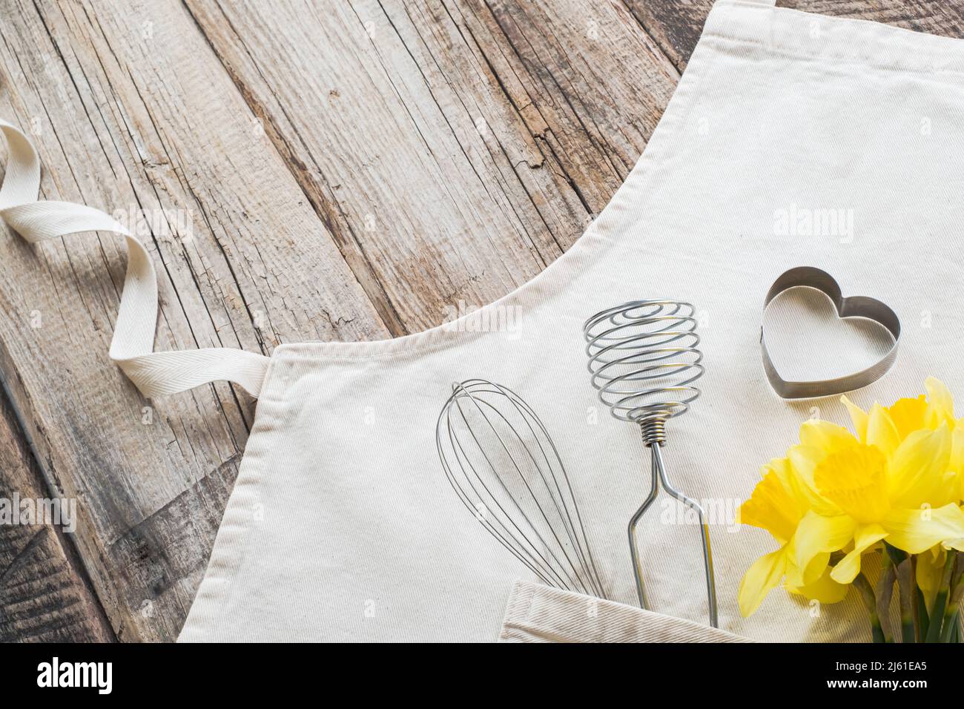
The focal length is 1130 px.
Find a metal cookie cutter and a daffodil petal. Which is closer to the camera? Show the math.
Metal cookie cutter: pixel (842, 311), depth ≈ 68.4 cm
Daffodil petal: pixel (921, 470), depth ≈ 49.9 cm
Comparison: 49.9 < 68.4
Closer to the camera: daffodil petal
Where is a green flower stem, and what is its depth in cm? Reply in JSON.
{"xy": [941, 600], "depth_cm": 52.1}
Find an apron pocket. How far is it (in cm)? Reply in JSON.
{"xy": [593, 619], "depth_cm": 57.6}
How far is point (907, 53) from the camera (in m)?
0.74
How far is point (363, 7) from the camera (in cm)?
83.7
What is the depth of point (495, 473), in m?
0.67
